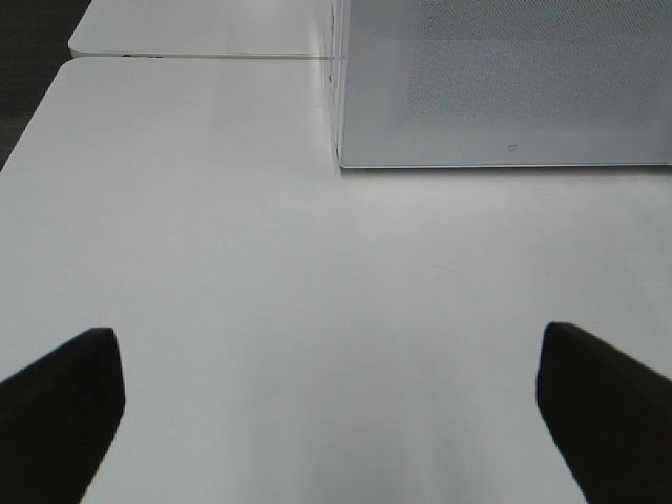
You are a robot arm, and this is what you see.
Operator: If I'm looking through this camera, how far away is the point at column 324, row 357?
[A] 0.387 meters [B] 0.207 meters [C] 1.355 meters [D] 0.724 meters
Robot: [A]
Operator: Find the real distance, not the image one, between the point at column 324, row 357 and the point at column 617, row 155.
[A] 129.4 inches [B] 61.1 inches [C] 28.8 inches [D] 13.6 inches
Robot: [D]
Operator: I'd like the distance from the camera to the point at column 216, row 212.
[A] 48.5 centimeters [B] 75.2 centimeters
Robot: [A]
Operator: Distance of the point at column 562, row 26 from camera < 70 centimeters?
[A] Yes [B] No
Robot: [A]
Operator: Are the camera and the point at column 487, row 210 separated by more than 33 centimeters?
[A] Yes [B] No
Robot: [A]
